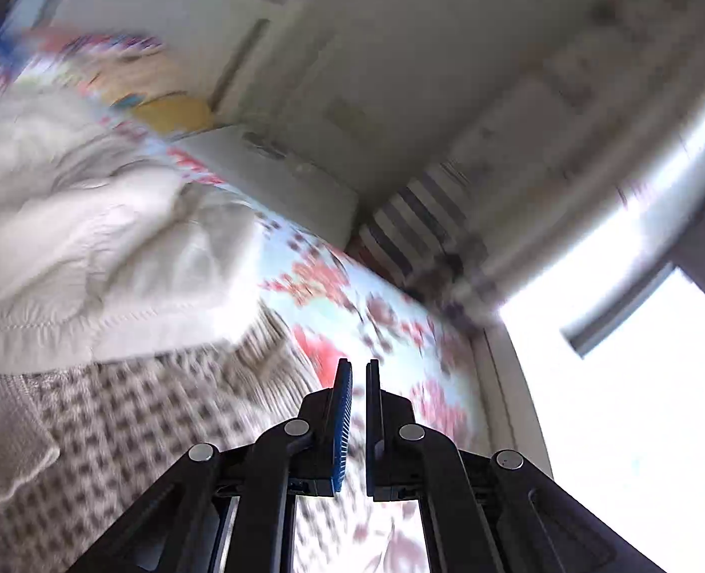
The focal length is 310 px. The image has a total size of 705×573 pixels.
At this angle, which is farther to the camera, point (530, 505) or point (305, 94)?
point (305, 94)

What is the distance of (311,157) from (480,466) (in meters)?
1.062

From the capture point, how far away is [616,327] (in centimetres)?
58.2

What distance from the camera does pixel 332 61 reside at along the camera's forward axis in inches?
31.72

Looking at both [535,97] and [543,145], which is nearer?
[543,145]

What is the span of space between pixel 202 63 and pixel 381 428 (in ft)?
3.932

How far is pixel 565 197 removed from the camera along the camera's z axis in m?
0.352

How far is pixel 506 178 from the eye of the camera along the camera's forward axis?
548 millimetres

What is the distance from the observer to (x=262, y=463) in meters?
0.061

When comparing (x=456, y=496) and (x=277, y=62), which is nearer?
(x=456, y=496)

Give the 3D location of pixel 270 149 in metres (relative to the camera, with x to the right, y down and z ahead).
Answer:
(-0.236, -0.386, 0.795)

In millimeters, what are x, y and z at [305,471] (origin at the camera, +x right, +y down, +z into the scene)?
(-12, 44, 65)

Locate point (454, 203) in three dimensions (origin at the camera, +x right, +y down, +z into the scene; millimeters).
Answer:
(240, -198, 694)

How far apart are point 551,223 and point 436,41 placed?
794 mm

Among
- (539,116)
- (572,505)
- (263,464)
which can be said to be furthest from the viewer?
(539,116)

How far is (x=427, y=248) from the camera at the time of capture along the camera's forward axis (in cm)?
71.8

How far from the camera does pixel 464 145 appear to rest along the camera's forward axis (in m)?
0.689

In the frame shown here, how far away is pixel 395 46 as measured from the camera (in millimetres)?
767

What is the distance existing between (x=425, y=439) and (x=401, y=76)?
1049 millimetres

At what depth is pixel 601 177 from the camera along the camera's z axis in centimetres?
30.9

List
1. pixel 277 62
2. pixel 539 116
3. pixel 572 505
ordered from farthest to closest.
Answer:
pixel 277 62 > pixel 539 116 > pixel 572 505

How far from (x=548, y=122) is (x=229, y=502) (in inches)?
32.74

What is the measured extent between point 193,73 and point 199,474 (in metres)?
1.178
